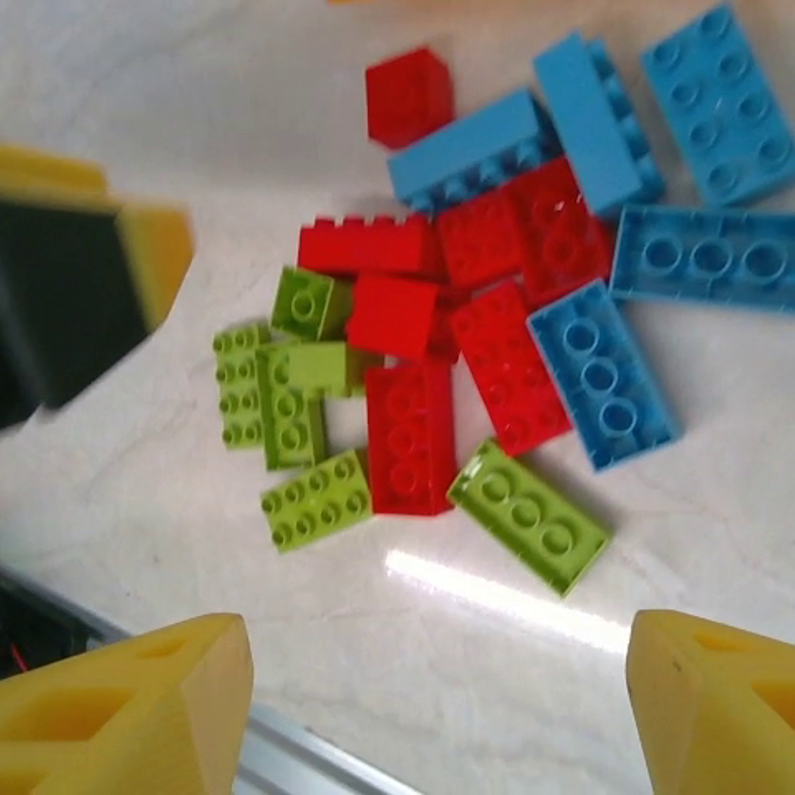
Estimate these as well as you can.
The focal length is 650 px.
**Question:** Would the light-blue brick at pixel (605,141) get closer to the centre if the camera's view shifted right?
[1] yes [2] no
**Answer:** 1

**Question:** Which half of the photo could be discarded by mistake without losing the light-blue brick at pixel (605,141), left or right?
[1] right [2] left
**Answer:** 2

